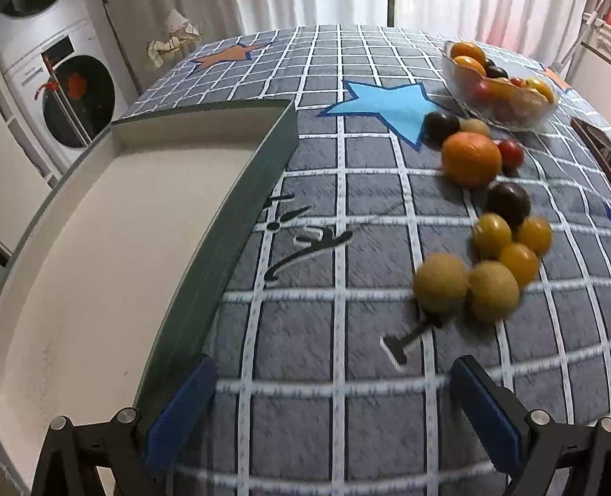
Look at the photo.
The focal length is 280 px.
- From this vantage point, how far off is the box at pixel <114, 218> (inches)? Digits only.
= 7.2
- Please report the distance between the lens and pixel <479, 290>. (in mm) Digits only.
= 101
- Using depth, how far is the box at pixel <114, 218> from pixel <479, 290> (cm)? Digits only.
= 23.9
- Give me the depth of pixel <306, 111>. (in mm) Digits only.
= 225
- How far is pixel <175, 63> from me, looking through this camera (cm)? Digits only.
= 130.2
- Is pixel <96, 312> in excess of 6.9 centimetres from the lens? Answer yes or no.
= yes
